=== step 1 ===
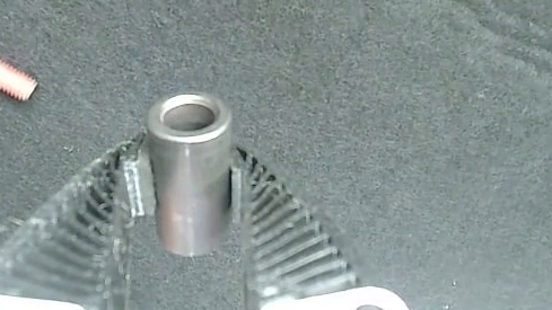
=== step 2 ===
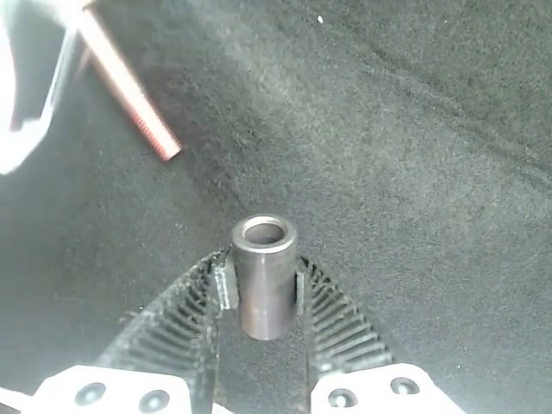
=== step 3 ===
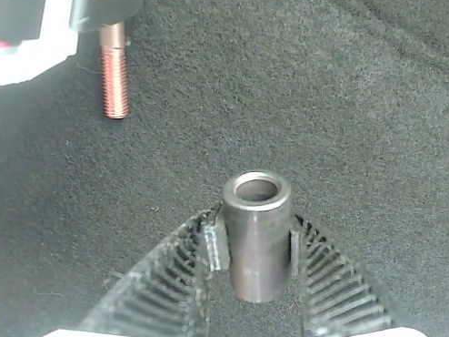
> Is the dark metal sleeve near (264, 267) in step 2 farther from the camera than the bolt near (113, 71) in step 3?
Nope.
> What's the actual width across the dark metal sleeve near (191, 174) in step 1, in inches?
Roughly 0.7in.
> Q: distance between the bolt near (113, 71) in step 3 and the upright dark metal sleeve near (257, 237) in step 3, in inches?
Roughly 4.3in.
